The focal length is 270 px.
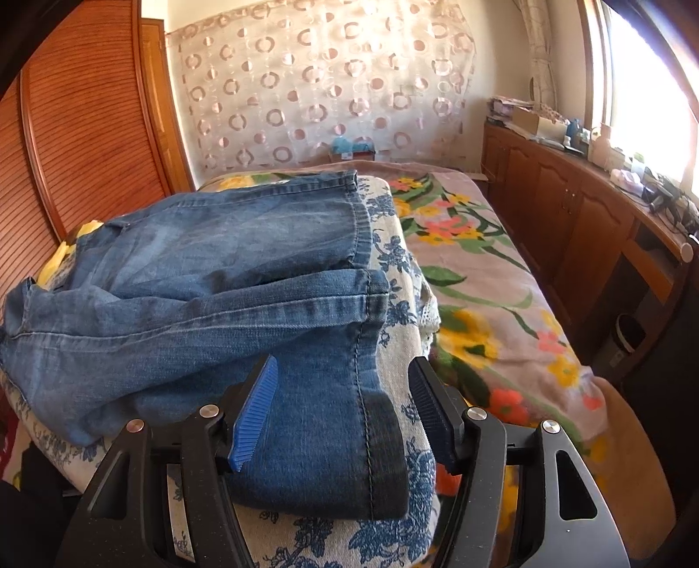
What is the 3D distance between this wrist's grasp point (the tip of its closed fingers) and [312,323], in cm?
2.8

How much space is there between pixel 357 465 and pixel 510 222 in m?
1.836

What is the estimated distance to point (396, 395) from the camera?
142 mm

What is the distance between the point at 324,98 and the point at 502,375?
1993mm

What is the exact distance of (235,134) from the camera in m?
1.785

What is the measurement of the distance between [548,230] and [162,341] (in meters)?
1.501

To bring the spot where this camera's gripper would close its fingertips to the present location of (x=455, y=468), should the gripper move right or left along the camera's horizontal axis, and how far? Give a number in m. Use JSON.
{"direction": "right", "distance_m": 0.031}

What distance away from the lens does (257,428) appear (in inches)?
3.15

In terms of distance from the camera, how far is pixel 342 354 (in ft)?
0.481

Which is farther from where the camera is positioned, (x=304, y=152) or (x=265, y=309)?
(x=304, y=152)

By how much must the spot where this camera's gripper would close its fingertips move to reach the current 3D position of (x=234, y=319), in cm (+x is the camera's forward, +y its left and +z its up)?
(1.0, 6.0, 2.1)

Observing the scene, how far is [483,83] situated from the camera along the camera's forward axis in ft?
4.363

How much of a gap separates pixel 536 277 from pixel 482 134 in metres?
1.201

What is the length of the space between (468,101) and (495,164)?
51.5 cm

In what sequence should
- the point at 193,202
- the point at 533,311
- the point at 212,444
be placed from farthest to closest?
the point at 533,311 → the point at 193,202 → the point at 212,444

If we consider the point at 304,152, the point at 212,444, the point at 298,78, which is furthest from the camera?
the point at 304,152

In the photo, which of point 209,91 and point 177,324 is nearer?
point 177,324

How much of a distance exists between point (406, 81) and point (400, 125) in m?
0.353

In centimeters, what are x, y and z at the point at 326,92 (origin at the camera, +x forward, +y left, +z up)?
(156.5, 11.0, 142.1)

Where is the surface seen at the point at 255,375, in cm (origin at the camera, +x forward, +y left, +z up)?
(9.5, 3.3, -3.2)

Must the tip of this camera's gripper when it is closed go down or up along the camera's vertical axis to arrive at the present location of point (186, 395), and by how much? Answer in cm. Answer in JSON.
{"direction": "down", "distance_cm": 2.2}

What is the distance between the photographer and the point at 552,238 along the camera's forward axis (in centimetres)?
101.6

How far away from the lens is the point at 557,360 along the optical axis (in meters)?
0.391

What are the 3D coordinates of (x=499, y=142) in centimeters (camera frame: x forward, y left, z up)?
(140.7, -107.8, 101.0)

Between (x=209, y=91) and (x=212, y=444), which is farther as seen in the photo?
(x=209, y=91)

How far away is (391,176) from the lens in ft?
3.838

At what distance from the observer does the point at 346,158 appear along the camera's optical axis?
67.28 inches
